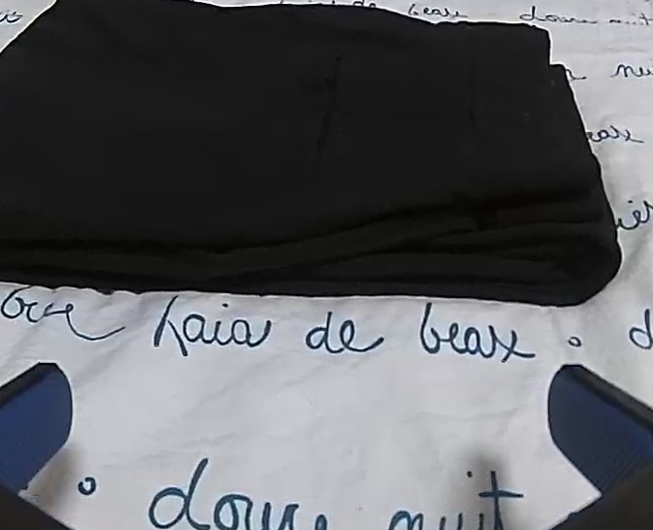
Please report the distance between the lens and the surface at column 211, row 308.
Answer:
0.233 meters
Work out how far the surface at column 279, row 126 is from the surface at column 483, row 353.
Answer:
0.122 meters
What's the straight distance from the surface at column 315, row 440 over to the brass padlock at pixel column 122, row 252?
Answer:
I can't spot any brass padlock.
At which pixel can you see the black pants, and how far away, in m?
Answer:
column 256, row 151, 0.267 meters
